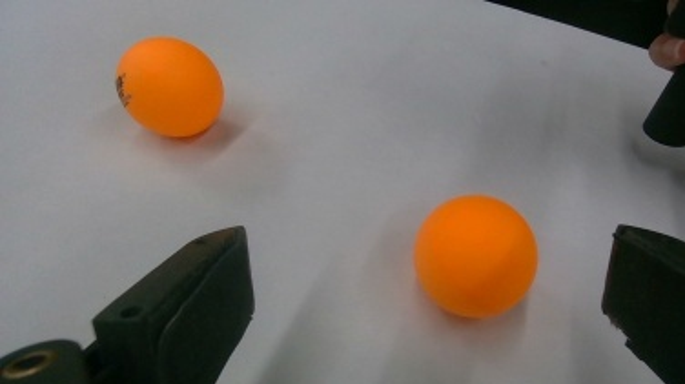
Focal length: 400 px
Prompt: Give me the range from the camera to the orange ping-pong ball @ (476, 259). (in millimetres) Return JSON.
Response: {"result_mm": 113}

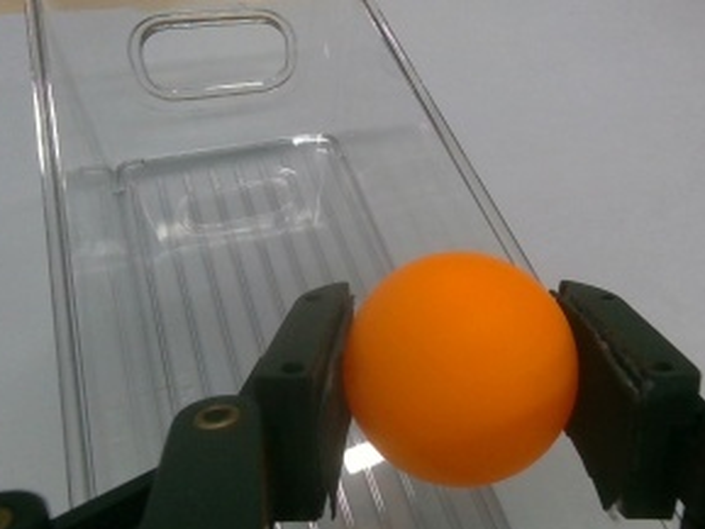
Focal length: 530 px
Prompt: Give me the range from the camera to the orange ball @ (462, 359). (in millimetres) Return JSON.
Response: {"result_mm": 69}

